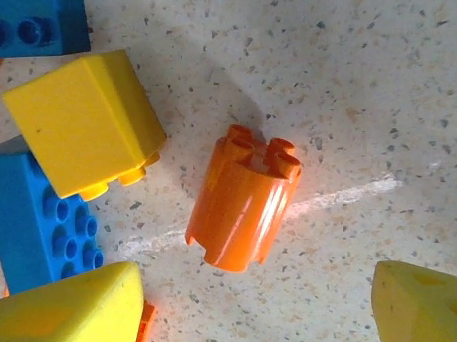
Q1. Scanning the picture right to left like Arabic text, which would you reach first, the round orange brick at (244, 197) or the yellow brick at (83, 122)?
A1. The round orange brick.

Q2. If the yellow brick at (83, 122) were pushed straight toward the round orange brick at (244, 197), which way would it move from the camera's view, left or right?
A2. Right.

